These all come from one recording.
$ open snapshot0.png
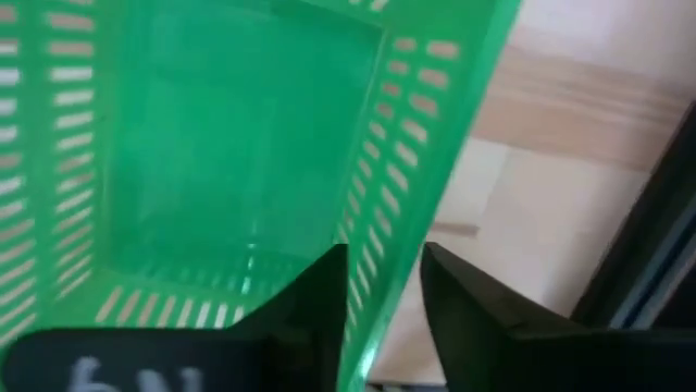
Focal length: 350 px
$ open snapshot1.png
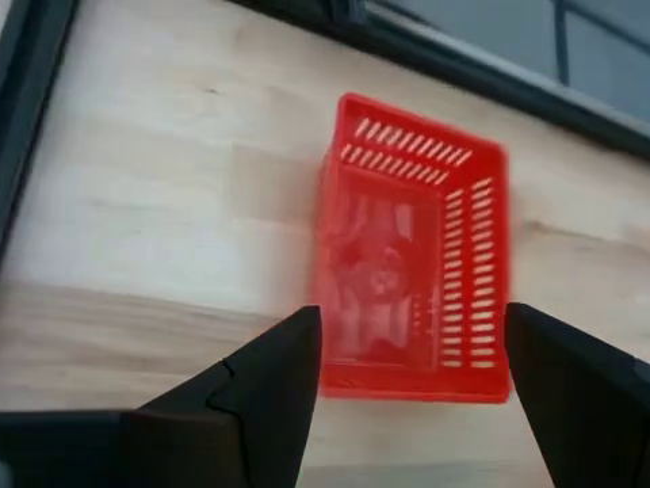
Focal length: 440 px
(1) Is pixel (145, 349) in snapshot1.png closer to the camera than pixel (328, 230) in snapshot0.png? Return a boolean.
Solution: false
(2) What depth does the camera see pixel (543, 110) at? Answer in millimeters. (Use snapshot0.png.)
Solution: ~158 mm
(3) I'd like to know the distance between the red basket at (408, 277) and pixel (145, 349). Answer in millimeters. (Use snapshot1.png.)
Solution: ~157 mm
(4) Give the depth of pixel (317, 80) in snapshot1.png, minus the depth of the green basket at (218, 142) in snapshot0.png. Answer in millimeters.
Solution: 157 mm
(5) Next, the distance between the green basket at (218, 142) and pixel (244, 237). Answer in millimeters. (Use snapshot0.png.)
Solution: ~44 mm
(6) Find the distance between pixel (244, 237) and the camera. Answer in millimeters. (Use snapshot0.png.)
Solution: ~157 mm
